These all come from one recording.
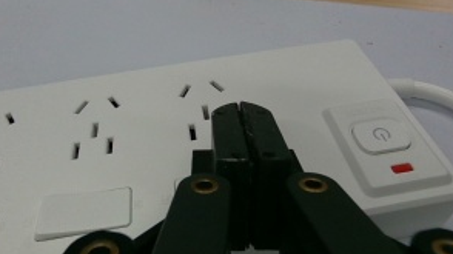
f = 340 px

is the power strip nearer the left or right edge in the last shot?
left
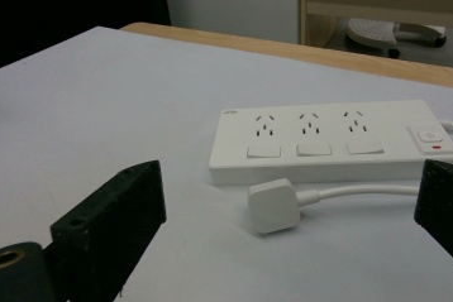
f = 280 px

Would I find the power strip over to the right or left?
right
